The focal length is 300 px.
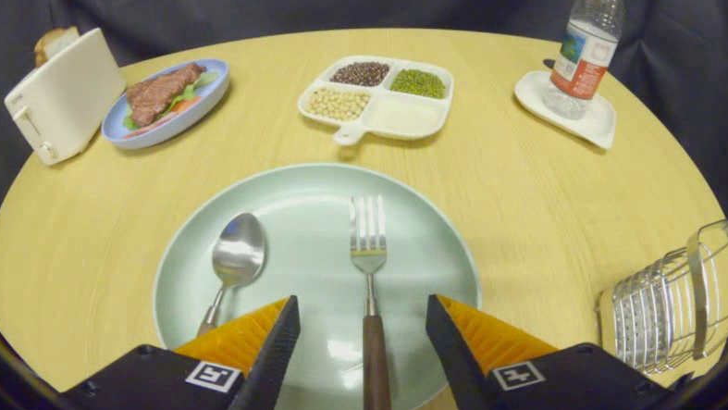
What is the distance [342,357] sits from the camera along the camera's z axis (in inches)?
6.15

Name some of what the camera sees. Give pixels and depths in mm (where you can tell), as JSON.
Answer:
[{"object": "pale green plate", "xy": [419, 246], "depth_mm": 200}, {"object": "steel spoon", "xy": [232, 264], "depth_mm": 191}, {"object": "wire holder", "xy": [676, 302]}, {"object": "wood-handled fork", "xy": [371, 311], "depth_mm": 168}]

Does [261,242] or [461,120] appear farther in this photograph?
[461,120]

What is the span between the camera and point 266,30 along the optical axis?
1.859 ft

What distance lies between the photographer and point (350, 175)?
224mm

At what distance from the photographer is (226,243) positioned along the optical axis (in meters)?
0.200

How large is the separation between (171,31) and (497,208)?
2.745 feet

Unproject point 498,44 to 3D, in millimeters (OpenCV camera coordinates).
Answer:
(250, -332, 432)

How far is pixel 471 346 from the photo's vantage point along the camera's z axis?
97 mm

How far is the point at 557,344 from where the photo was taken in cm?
14.6

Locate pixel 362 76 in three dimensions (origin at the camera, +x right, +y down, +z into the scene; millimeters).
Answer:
(-3, -182, 339)

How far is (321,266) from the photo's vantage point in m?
0.197

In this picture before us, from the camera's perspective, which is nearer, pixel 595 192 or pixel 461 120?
pixel 595 192

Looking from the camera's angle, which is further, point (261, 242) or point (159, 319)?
point (261, 242)

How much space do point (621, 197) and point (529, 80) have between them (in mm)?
228

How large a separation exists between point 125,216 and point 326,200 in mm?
210

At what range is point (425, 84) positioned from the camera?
0.327 meters

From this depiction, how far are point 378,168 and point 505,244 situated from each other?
13.0 centimetres
